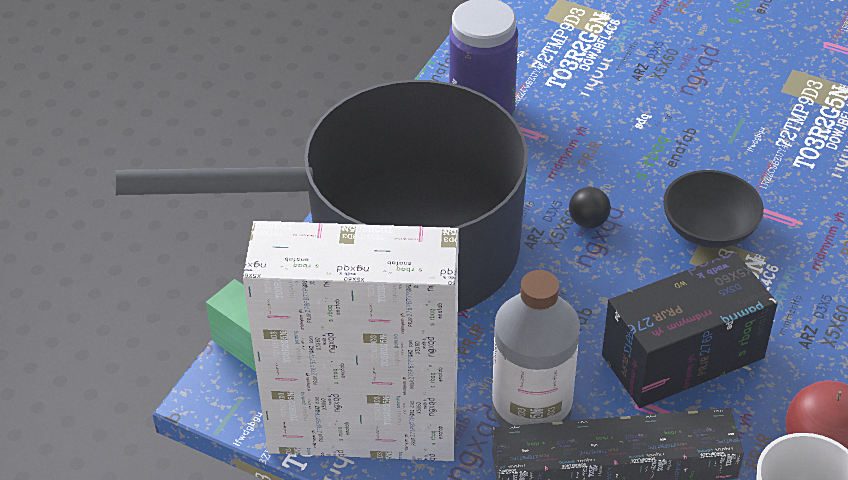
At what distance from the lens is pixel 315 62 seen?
2583 millimetres

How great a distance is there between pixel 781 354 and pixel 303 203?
3.657 feet

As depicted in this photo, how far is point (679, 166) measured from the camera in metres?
1.54

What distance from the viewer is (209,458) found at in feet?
6.70

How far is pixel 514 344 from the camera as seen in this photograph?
4.058 ft

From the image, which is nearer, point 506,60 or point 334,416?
point 334,416

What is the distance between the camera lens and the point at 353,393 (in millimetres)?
1239

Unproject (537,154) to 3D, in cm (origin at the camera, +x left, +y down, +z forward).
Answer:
(-11.3, -8.5, 155.2)

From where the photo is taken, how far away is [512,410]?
4.244 ft

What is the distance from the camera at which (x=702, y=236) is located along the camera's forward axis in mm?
1468

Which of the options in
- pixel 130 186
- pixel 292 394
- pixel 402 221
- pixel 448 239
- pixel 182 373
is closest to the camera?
pixel 448 239

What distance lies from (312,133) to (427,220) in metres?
0.15

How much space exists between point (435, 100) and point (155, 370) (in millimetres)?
834

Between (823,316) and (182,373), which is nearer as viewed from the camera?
(823,316)

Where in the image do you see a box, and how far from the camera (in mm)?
[622,448], 1263 mm

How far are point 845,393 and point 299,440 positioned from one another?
0.45 meters

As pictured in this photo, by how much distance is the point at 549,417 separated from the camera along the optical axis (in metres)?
1.29

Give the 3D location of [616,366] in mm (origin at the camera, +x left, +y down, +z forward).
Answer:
(-168, 110, 1352)
